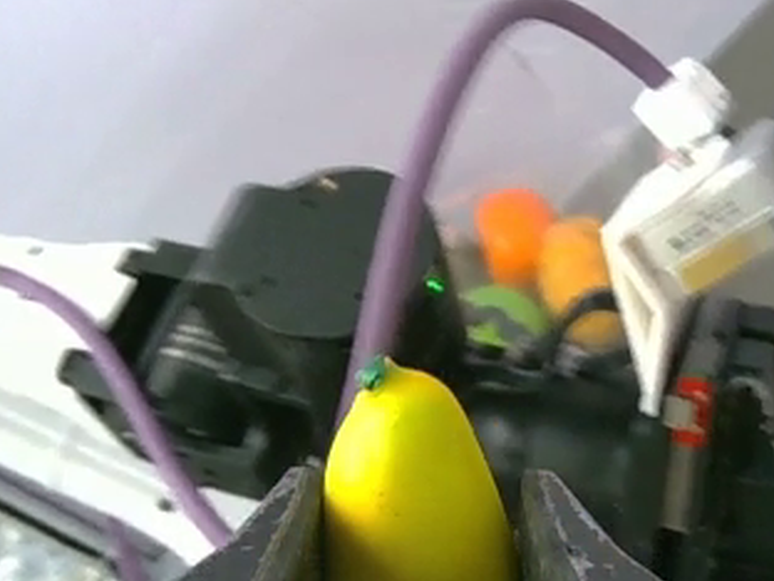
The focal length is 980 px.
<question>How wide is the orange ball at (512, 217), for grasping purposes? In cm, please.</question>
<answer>4.4 cm</answer>
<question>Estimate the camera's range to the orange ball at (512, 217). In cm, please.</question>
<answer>67.9 cm</answer>
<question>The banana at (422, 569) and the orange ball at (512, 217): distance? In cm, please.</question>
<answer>56.5 cm</answer>
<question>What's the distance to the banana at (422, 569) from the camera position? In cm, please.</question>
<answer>12.9 cm</answer>
